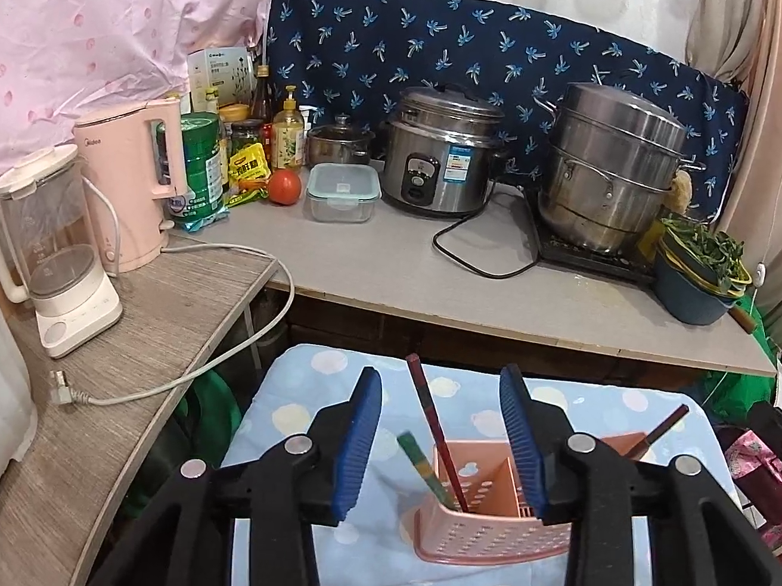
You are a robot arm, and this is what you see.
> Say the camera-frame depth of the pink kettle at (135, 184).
38.3 centimeters.
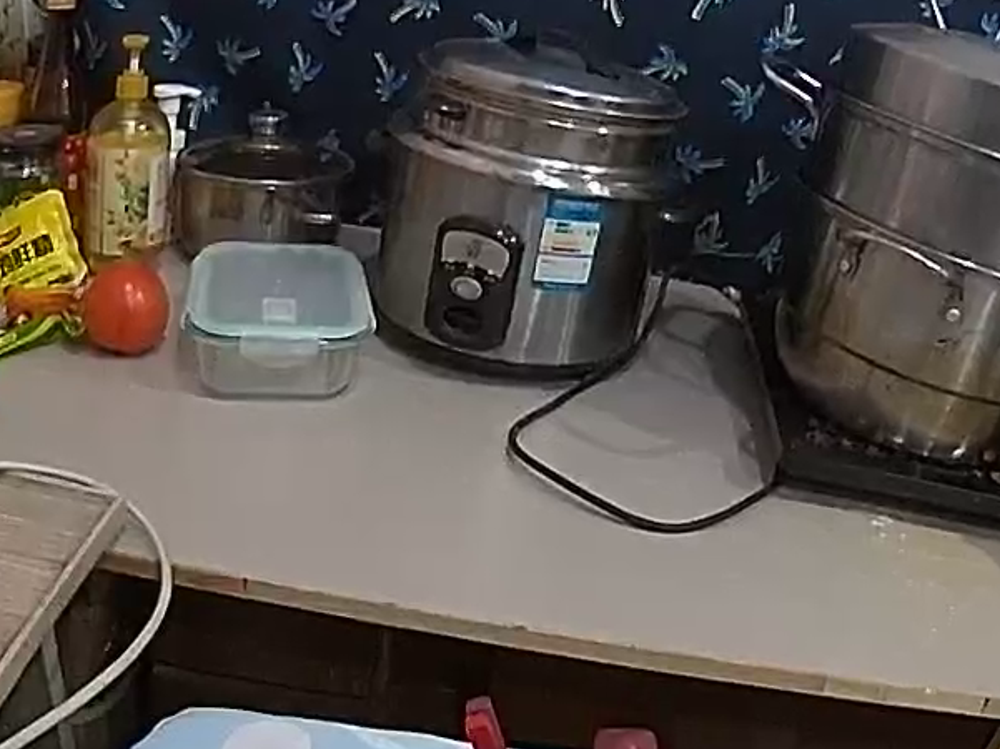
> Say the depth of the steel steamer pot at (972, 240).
70.1 centimeters.
